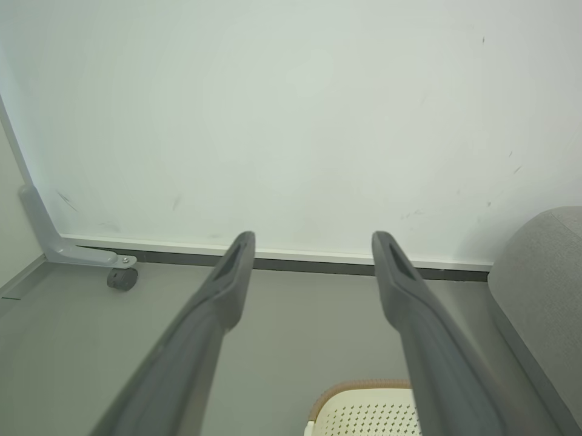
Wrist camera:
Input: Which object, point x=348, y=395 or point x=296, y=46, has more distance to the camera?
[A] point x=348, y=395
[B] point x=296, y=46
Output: B
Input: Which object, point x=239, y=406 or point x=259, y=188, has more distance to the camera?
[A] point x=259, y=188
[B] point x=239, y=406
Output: A
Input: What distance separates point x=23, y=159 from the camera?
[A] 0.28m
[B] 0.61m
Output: B
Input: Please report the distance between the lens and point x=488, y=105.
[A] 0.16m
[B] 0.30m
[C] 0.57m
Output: C
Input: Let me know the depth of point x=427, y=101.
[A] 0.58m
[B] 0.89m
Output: A
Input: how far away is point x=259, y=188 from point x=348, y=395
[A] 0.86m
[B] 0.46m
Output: B
